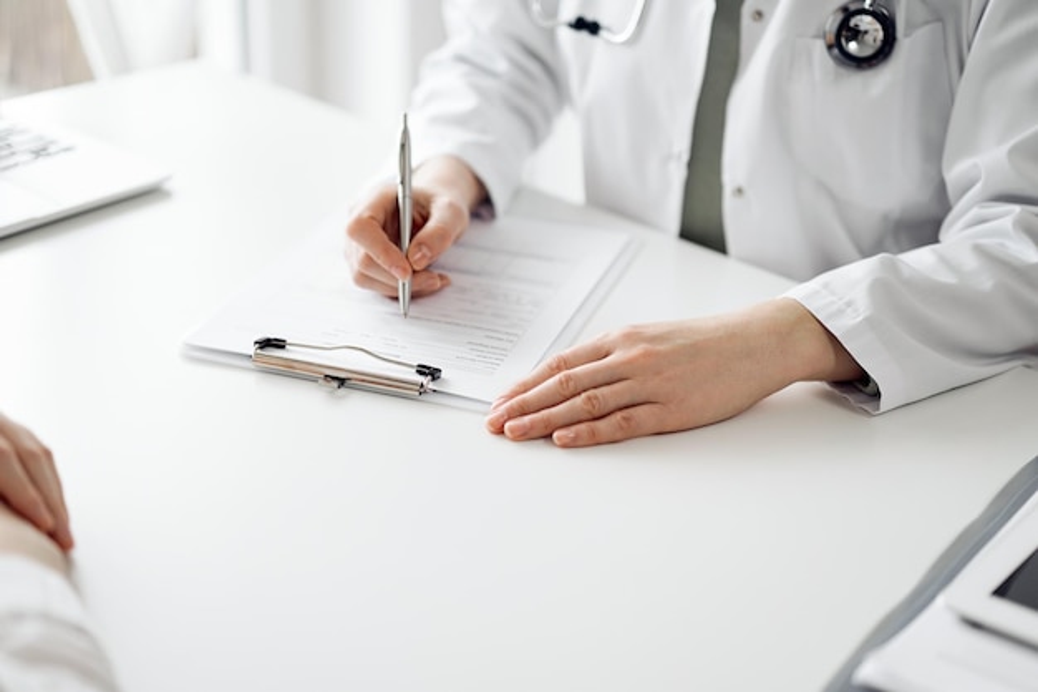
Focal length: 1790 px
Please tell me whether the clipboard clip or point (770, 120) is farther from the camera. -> point (770, 120)
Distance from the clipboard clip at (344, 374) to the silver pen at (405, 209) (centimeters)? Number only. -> 13.7
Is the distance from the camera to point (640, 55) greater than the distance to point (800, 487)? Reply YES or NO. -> YES
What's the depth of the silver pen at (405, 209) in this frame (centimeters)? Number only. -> 119.9
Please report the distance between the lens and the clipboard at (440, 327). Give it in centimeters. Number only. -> 119.2
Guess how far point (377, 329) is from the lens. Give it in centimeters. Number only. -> 118.5
